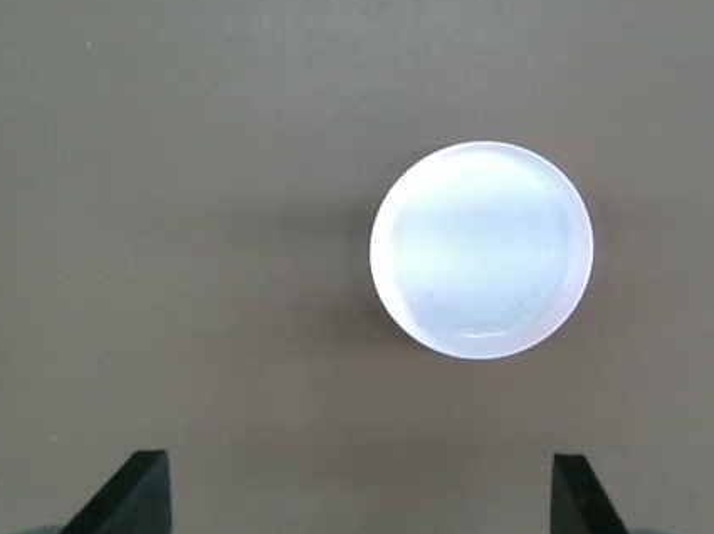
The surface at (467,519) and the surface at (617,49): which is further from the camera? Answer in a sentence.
Of the surface at (467,519) and the surface at (617,49), the one with the larger depth is the surface at (467,519).
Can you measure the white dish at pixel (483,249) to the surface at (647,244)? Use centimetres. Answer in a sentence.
The Euclidean distance from the white dish at pixel (483,249) to the surface at (647,244) measures 14.3 centimetres.
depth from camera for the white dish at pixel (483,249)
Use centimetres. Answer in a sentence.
Seen from the camera, the white dish at pixel (483,249) lies at a depth of 54.8 centimetres.
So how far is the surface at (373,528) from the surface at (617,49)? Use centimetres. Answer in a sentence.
The distance from the surface at (373,528) to the surface at (617,49) is 48.0 centimetres.
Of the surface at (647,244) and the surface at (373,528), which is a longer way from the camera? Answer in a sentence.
As for the surface at (647,244) and the surface at (373,528), the farther away is the surface at (373,528).
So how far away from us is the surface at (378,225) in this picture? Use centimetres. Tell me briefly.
The surface at (378,225) sits 53.4 centimetres from the camera.
